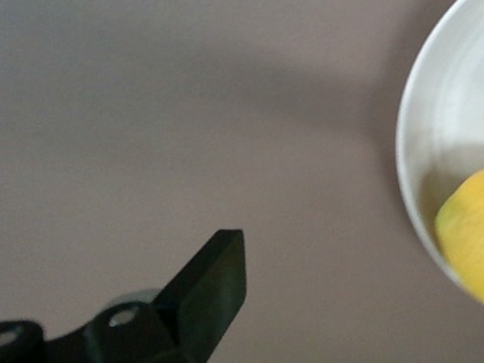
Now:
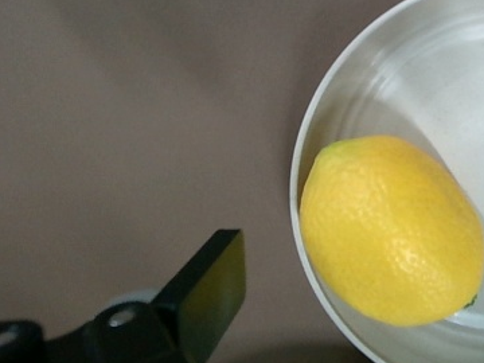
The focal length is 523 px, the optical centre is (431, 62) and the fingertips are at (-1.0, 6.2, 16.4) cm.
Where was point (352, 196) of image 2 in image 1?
[481, 242]
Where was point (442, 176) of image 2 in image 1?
out of view
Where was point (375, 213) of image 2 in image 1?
out of view
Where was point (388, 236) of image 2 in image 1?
out of view
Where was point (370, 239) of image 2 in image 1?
out of view
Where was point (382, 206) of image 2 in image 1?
out of view
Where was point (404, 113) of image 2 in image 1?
[475, 142]
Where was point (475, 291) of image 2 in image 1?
out of view
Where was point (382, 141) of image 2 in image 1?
[474, 183]
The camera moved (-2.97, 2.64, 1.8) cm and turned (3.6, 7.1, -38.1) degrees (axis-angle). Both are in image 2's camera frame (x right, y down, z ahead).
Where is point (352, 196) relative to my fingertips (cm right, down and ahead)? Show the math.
In image 1: (481, 242)
Lens distortion: small
Corrected for the turn = (481, 242) rotated by (-3.6, -7.1, 38.1) degrees = (285, 250)
Parallax in x = 285 − 352 = -67 px
Pixels from centre = 285 − 431 = -146 px
Depth = (focal length × move right − pixels from centre × move ahead) ÷ parallax = (523 × (-2.97) − (-146) × 1.8) ÷ (-67) = (-1553.31 − (-262.8)) ÷ (-67) = -1290.51 ÷ (-67) = 19.3 cm
Right of the camera = (x − centre x) × depth ÷ focal length = (352 − 431) × 19.3 ÷ 523 = -2.9 cm
Down from the camera = (y − centre y) × depth ÷ focal length = (196 − 62) × 19.3 ÷ 523 = 4.9 cm
From the fingertips = (right, down, depth) − fingertips = (-2.9, 4.9, 19.3) − (-1.0, 6.2, 16.4) = (-1.9, -1.3, 2.9) cm
Would the fingertips close on that exact spot? no
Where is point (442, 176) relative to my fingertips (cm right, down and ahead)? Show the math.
In image 1: out of view, so can't triangulate
Depth ≈ 21.1 cm
Right of the camera = (x − centre x) × depth ÷ focal length = (442 − 431) × 21.1 ÷ 523 = 0.4 cm
Down from the camera = (y − centre y) × depth ÷ focal length = (176 − 62) × 21.1 ÷ 523 = 4.6 cm
From the fingertips = (right, down, depth) − fingertips = (0.4, 4.6, 21.1) − (-1.0, 6.2, 16.4) = (1.4, -1.6, 4.7) cm
Would the fingertips close on that exact spot? no
